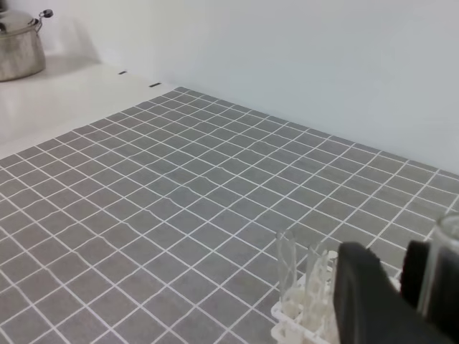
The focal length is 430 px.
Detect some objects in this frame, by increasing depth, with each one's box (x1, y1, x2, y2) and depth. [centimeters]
1. clear plastic tube: [276, 229, 298, 313]; 55.3 cm
2. silver metal pot: [0, 9, 53, 82]; 114.9 cm

